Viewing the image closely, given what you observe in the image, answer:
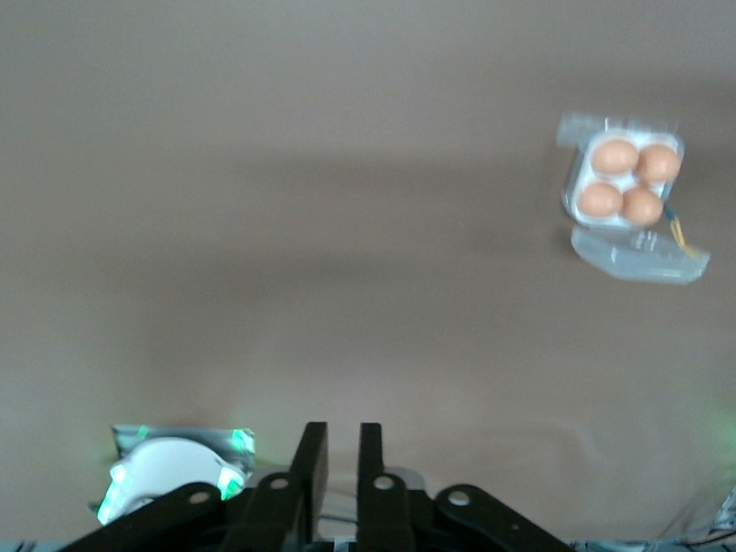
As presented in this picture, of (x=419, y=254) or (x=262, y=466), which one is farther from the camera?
(x=262, y=466)

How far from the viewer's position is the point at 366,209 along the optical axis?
1.654 ft

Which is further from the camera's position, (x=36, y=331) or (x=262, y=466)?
(x=262, y=466)

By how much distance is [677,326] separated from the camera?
60.4 centimetres

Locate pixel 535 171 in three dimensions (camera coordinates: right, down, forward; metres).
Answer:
(0.183, -0.122, 0.496)

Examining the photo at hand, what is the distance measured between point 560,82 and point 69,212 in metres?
0.543

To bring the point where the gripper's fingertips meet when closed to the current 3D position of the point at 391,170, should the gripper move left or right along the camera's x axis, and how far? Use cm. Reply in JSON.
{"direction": "right", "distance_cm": 3.2}

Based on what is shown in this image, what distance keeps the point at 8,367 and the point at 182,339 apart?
0.231 m

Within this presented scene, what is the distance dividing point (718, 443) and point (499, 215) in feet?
1.868

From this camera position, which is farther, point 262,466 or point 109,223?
point 262,466

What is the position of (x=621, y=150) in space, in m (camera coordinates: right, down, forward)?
(0.253, -0.133, 0.448)

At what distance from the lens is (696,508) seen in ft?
2.595

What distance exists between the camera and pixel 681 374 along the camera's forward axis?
2.110ft

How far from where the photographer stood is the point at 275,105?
0.449 meters

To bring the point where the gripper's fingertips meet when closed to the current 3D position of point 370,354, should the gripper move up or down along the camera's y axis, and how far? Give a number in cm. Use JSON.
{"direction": "down", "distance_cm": 3.6}

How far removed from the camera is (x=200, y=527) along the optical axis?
10.5 cm

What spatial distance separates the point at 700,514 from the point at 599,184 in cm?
71.3

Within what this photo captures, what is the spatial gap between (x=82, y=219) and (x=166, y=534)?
0.496m

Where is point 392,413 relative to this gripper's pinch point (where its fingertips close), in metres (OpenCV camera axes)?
(0.041, 0.130, 0.481)

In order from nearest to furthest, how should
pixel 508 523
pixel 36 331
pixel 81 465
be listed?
pixel 508 523, pixel 36 331, pixel 81 465

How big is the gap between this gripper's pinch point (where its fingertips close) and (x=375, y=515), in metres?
0.065

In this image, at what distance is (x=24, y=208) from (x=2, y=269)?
8.7 centimetres

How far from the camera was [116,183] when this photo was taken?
475 mm

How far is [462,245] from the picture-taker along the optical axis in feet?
1.743

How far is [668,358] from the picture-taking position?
2.061 feet

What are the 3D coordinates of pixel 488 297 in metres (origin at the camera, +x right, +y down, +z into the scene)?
(0.148, 0.021, 0.566)

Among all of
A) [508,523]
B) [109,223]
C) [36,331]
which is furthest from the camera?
[36,331]
